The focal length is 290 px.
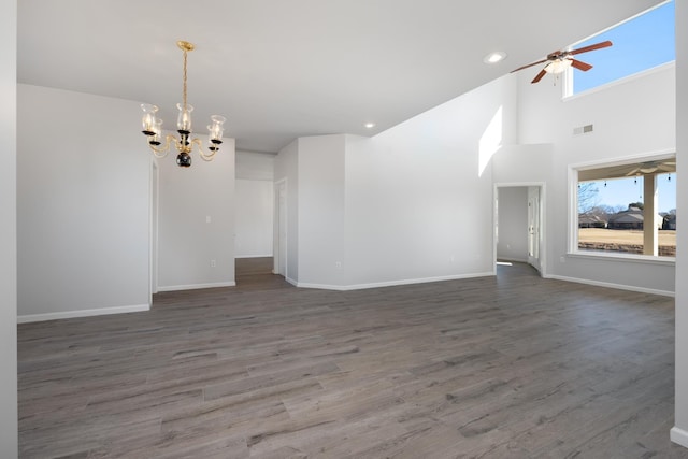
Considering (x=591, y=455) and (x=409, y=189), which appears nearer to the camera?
(x=591, y=455)

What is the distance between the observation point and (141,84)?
3498 millimetres

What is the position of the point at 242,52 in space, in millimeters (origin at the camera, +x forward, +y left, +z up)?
(2791, 967, 1689)

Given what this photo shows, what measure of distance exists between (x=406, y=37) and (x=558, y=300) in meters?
4.58

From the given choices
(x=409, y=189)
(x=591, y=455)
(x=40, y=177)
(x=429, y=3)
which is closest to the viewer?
(x=591, y=455)

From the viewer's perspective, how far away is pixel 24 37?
260 cm

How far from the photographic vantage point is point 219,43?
2.65m

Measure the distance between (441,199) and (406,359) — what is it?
451 cm

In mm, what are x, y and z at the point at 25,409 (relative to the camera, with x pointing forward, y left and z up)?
(1917, 2084, -1174)

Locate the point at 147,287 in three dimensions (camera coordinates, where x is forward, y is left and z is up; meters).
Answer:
(4.17, 2.79, -0.83)

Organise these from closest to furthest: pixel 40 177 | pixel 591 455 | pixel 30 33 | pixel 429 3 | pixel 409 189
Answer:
pixel 591 455 < pixel 429 3 < pixel 30 33 < pixel 40 177 < pixel 409 189

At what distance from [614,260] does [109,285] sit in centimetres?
855

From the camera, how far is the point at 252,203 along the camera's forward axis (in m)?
10.8

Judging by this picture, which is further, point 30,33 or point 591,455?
point 30,33

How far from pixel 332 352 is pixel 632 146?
21.5 ft

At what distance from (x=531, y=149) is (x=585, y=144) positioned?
0.98 metres

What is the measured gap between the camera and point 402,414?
187cm

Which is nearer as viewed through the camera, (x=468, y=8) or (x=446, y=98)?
(x=468, y=8)

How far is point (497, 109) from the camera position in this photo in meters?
7.31

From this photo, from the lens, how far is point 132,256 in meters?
4.05

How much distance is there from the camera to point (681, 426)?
63.9 inches

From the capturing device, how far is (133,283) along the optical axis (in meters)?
4.07

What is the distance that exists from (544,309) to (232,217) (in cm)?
555
